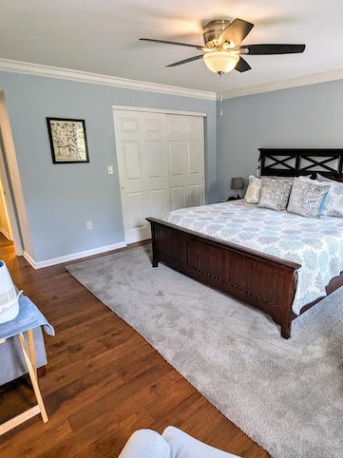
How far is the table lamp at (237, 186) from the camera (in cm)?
485.9
